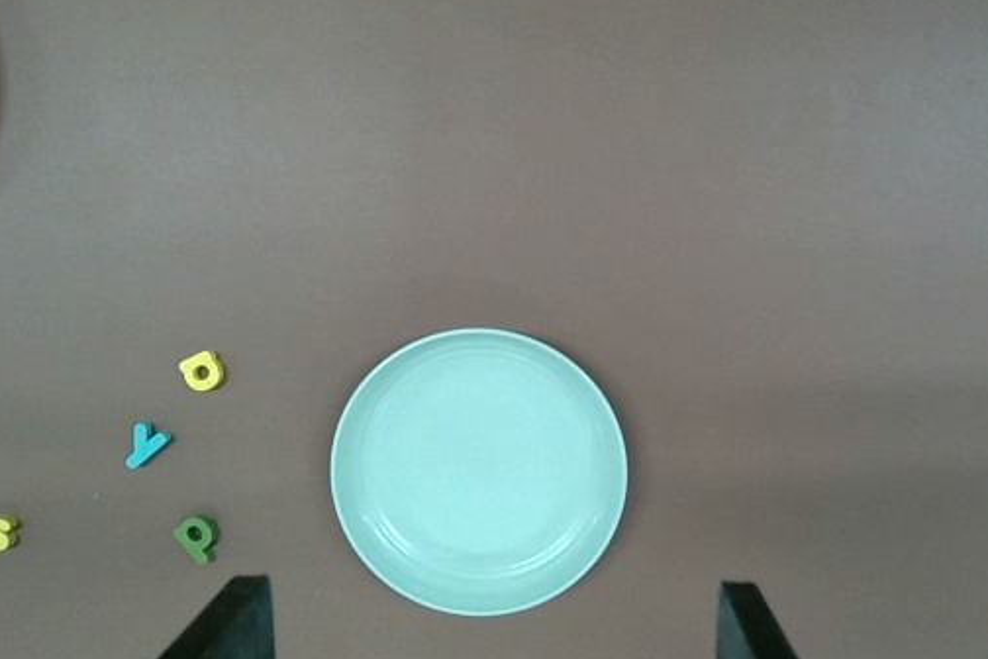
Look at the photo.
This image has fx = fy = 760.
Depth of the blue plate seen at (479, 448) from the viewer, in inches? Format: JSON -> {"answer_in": 20.7}
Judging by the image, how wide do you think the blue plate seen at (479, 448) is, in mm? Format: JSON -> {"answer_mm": 197}
